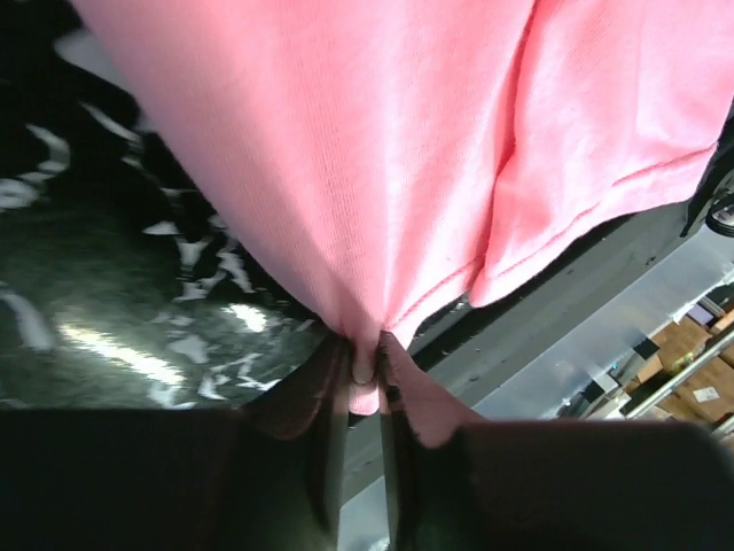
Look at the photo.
Q: Whether the pink cloth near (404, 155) is to the gripper's right.
A: Yep
Q: Along the direction of approach, how far does the pink cloth lie ahead of the tips in mm? Just the number.
A: 14
